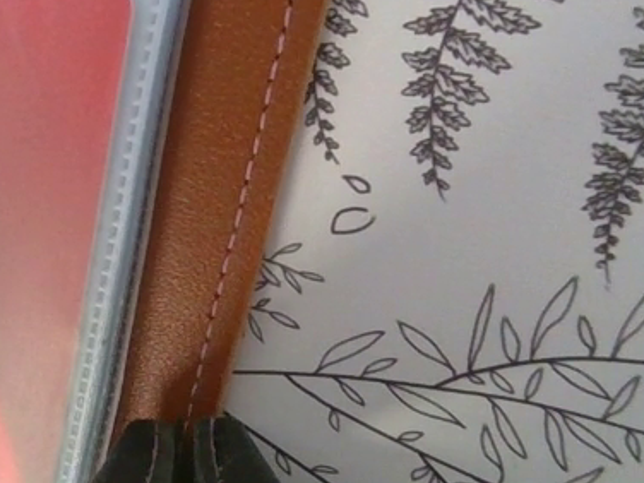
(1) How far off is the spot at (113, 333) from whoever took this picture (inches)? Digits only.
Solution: 3.6
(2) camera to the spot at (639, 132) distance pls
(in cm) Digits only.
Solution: 7.9
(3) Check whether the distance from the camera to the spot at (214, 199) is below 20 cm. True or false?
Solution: true
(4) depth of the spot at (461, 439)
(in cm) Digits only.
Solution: 8.9
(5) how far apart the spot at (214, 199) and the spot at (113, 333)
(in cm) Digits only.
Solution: 2.1
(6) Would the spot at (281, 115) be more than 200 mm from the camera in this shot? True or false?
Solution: false
